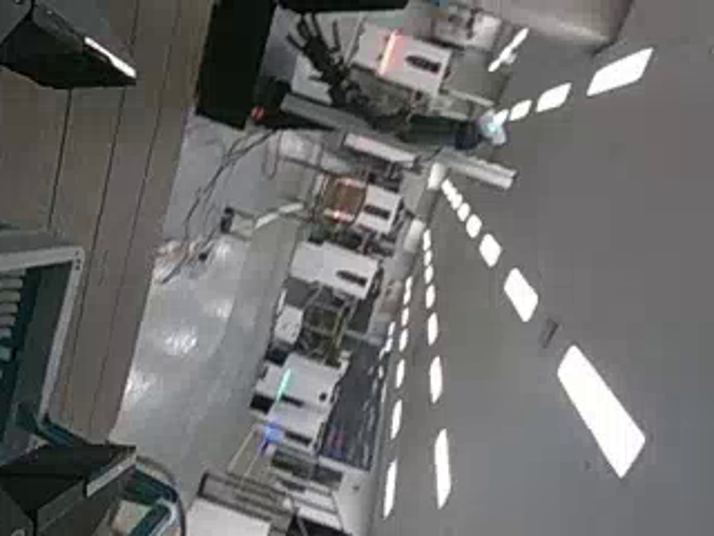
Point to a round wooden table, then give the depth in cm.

No round wooden table in this image.

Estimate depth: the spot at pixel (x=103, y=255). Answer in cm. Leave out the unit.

64

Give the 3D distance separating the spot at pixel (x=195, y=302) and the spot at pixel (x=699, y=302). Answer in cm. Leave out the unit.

301

